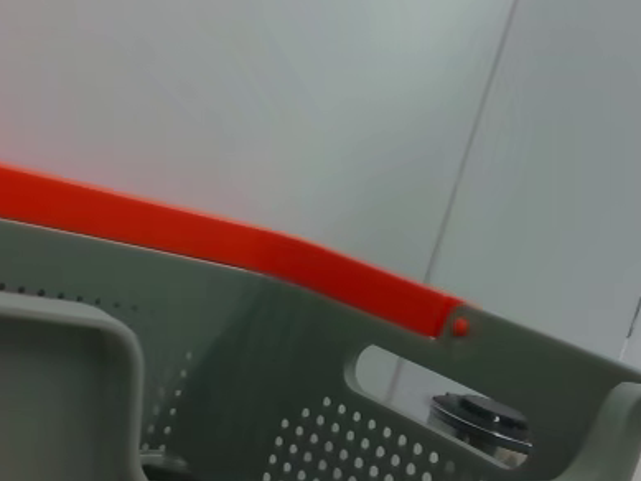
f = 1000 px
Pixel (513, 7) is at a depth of 698 mm.
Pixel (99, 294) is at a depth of 488 mm.
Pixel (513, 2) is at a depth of 696 mm.
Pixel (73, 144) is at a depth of 477 mm.
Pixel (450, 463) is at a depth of 478 mm.
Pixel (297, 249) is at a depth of 547 mm.
